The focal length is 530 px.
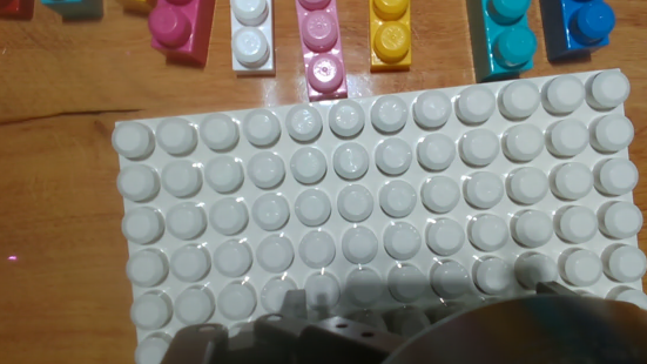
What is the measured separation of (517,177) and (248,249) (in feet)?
0.672

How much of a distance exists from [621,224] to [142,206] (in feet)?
1.151

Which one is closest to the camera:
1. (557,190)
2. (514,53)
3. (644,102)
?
(514,53)

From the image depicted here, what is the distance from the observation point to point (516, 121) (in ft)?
1.300

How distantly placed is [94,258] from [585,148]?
1.277 ft

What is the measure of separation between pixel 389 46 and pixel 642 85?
20.7 centimetres

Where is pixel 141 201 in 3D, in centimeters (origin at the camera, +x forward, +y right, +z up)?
(39.8, -13.5, -1.4)

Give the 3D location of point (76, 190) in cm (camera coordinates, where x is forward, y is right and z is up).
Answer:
(43.0, -19.8, -0.7)

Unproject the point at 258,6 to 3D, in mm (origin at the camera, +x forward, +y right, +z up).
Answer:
(389, -47, 129)

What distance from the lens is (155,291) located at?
0.396 metres

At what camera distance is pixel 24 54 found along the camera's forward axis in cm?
43.1

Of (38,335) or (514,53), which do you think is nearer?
(514,53)

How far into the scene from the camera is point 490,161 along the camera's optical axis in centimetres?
38.9

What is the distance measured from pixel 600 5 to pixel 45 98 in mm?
425

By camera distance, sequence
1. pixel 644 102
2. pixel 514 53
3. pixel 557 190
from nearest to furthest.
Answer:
1. pixel 514 53
2. pixel 557 190
3. pixel 644 102

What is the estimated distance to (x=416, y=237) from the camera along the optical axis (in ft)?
1.292

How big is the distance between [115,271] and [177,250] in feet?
0.234

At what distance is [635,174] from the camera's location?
380 millimetres

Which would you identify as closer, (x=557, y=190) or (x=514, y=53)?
(x=514, y=53)

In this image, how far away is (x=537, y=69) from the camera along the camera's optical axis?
1.374ft

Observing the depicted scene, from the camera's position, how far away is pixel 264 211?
393 mm

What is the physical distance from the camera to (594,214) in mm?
389
